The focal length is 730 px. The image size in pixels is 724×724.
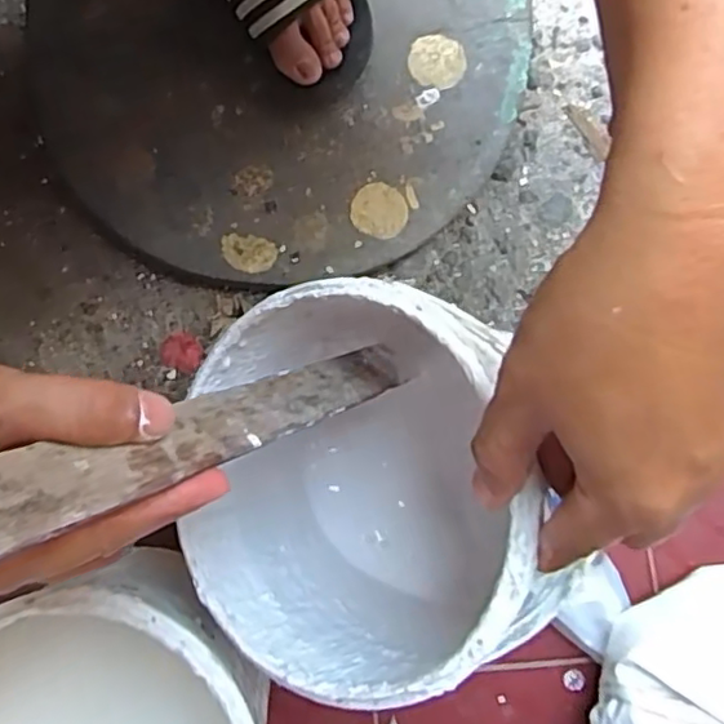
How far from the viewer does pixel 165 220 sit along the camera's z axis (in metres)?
0.548

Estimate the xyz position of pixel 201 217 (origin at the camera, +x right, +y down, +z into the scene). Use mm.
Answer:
(-125, -113, 553)

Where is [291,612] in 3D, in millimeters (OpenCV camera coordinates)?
(-39, 130, 392)

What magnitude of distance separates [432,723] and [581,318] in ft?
1.354

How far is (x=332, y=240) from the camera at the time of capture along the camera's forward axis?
0.569m

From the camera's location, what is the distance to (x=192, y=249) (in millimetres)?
550

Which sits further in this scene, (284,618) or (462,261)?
(462,261)

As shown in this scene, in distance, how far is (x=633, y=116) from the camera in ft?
0.646

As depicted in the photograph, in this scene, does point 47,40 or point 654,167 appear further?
point 47,40

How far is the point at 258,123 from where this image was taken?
0.568m

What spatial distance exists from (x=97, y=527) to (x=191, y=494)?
0.116 feet

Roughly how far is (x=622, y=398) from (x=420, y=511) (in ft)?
0.978

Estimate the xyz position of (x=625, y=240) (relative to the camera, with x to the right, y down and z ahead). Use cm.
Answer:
(6.7, -3.2, 19.9)

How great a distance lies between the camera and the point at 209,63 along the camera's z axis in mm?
570

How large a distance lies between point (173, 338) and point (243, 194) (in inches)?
5.02

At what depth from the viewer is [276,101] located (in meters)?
0.571

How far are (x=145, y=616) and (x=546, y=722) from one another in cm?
32.8

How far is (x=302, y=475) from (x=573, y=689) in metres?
0.247

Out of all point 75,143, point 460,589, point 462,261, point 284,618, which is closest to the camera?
point 284,618

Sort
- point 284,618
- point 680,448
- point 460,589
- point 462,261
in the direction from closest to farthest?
point 680,448, point 284,618, point 460,589, point 462,261

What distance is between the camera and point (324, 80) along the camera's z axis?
57.0 cm

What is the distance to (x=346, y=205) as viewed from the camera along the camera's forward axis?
22.59 inches
